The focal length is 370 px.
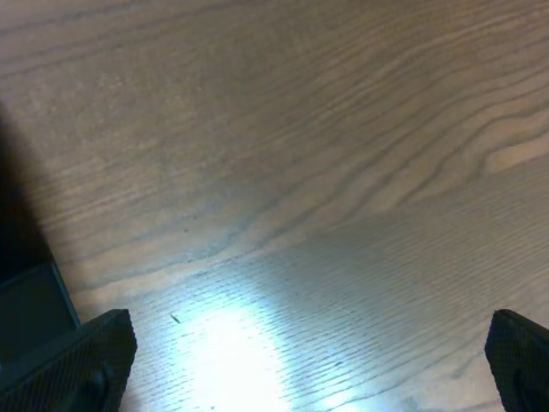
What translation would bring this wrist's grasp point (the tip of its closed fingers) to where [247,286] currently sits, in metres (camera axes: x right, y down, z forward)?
(-0.031, 0.035, 0.229)

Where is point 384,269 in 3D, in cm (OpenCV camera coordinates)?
(9.8, 5.6, 32.1)

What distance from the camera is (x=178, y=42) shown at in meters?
0.29

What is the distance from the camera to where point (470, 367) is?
336 millimetres

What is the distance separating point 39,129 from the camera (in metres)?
0.30

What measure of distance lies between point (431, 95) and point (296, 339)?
24.0 cm

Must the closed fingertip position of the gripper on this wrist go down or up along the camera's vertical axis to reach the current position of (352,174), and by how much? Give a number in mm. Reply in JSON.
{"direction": "up", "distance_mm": 61}

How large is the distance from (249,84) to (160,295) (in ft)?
0.63

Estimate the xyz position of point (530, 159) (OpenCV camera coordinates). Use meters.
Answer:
(0.225, -0.041, 0.305)

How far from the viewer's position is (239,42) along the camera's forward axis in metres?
0.29

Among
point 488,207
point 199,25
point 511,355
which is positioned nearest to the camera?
point 511,355

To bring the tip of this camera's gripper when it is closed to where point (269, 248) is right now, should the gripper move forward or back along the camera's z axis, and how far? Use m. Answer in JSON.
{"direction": "forward", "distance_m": 0.224}

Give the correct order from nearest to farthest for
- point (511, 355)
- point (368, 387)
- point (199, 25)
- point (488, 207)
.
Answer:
1. point (511, 355)
2. point (199, 25)
3. point (488, 207)
4. point (368, 387)

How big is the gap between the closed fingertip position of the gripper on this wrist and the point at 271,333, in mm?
248

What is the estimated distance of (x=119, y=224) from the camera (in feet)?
1.03

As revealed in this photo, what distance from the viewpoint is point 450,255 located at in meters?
0.32

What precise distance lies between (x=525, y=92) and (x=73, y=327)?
1.416ft

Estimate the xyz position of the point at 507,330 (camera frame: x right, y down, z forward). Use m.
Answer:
(0.055, 0.029, 0.082)

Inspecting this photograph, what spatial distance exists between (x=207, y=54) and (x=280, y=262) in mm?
178

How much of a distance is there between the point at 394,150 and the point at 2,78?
309mm

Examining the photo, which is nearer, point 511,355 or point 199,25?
point 511,355

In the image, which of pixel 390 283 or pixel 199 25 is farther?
pixel 390 283

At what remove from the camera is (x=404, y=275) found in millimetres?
322

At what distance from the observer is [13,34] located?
0.29 metres

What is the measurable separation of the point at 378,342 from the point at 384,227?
4.25 inches

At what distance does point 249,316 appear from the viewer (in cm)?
32.8
